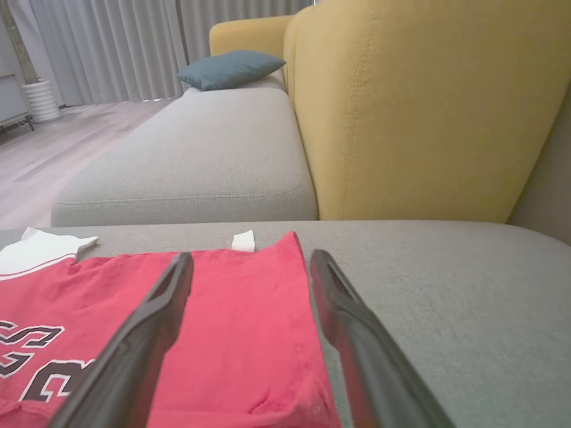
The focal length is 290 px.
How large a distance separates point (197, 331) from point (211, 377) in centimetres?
4.3

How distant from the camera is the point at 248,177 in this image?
1.909 ft

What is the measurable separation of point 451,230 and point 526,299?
129mm

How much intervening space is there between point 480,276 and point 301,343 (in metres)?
0.208

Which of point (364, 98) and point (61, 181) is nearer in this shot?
point (364, 98)

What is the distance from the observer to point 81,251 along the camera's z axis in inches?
13.03

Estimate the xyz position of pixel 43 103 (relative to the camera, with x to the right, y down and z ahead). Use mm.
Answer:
(-2382, -1110, 2660)

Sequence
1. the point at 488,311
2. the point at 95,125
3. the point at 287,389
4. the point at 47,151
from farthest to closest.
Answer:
1. the point at 95,125
2. the point at 47,151
3. the point at 488,311
4. the point at 287,389

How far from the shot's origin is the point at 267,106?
42.31 inches

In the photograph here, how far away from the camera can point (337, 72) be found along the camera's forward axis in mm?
452

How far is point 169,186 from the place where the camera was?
1.834 ft

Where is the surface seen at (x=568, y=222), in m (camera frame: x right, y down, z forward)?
(0.397, 0.012, 0.447)

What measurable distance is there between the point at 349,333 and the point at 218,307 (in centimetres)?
18.9

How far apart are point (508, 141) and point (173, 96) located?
363.8 centimetres

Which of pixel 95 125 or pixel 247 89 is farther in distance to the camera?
pixel 95 125

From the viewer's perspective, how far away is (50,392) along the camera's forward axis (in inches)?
6.86

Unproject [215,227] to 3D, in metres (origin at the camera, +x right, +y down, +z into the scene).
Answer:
(-0.099, 0.020, 0.403)

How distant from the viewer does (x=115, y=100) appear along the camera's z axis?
341.1cm

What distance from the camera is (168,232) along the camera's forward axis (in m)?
0.383

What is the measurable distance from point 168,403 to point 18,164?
2304 mm

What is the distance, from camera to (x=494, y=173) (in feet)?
1.556

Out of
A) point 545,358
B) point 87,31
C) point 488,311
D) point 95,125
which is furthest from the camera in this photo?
point 87,31

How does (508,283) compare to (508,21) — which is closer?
(508,283)
